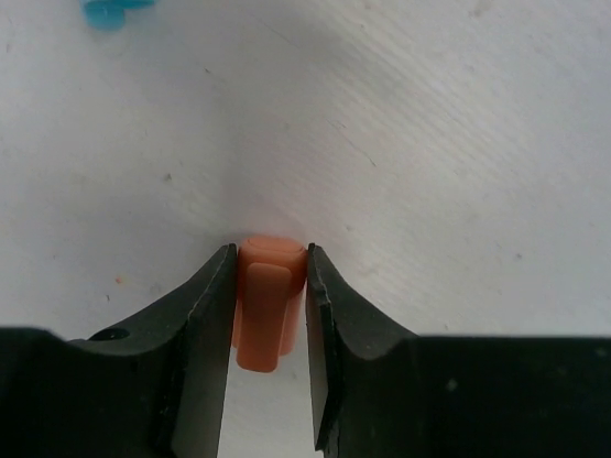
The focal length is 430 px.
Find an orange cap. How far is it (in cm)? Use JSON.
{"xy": [272, 268], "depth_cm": 13.3}
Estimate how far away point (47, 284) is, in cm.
16.5
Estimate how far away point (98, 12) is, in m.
0.128
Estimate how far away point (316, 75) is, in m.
0.142
